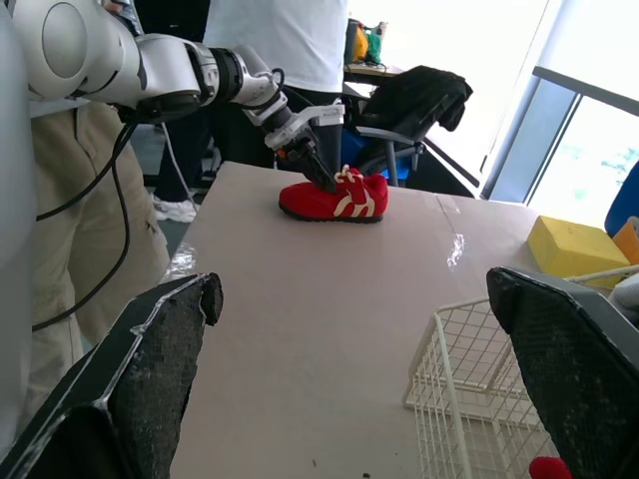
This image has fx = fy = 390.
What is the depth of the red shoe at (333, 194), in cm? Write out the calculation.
Physical size ≈ 16.5 cm
Opposite edges: (281, 194), (387, 194)
Apparent size = 387 − 281 = 106 px
Depth = focal length × physical size ÷ apparent size = 390 × 16.5 ÷ 106 = 60.7 cm
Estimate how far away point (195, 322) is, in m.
0.091
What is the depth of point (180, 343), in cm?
8.2
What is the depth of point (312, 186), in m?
0.597
